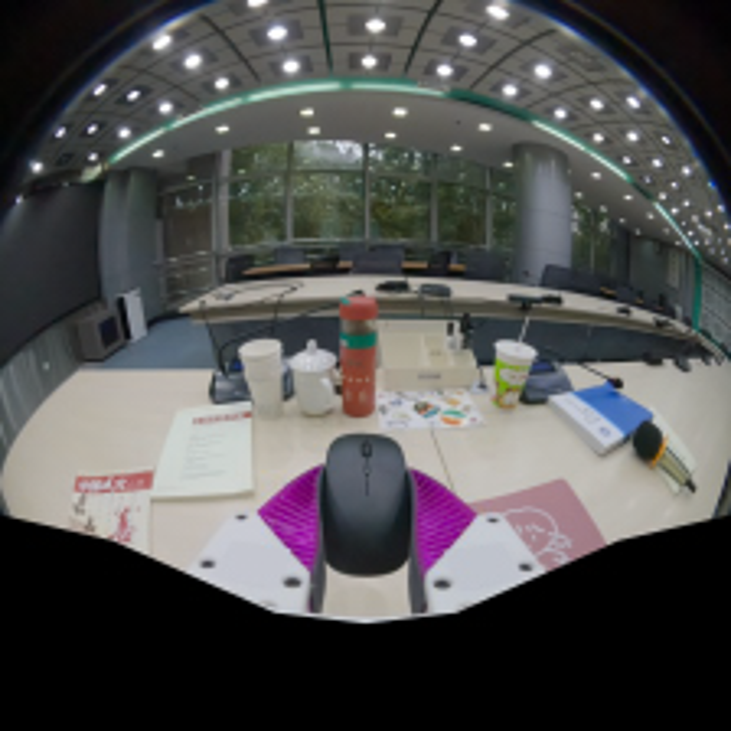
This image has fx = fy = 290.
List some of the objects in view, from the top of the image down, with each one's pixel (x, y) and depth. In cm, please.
red thermos bottle: [357, 314]; 47.4 cm
beige storage box: [412, 354]; 66.8 cm
white lidded mug: [262, 357]; 48.0 cm
white paper cup: [262, 357]; 48.0 cm
green and white cup: [513, 363]; 50.2 cm
white lidded mug: [311, 370]; 49.4 cm
white paper cup: [265, 393]; 51.5 cm
colorful sticker sheet: [432, 406]; 57.8 cm
cream paper document: [207, 451]; 41.6 cm
pink mouse pad: [556, 527]; 27.8 cm

